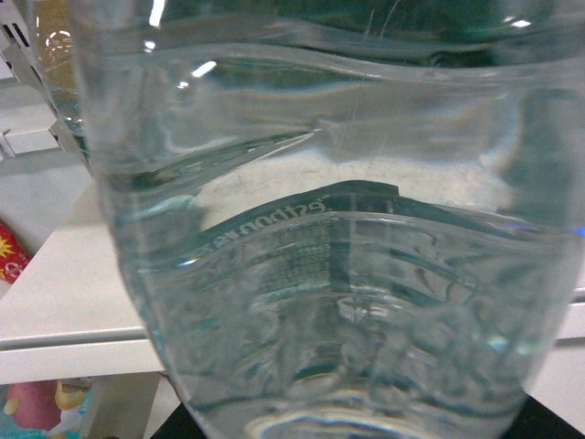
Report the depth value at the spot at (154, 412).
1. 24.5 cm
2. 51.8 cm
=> 2. 51.8 cm
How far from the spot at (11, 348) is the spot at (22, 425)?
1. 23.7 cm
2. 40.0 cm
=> 1. 23.7 cm
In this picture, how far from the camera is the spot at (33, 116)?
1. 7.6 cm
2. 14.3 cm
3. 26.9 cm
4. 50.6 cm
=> 4. 50.6 cm
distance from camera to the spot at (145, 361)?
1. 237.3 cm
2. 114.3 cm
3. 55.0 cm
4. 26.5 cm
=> 4. 26.5 cm
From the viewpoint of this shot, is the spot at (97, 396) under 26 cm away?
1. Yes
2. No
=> 2. No
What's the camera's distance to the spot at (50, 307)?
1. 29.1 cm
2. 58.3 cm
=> 1. 29.1 cm
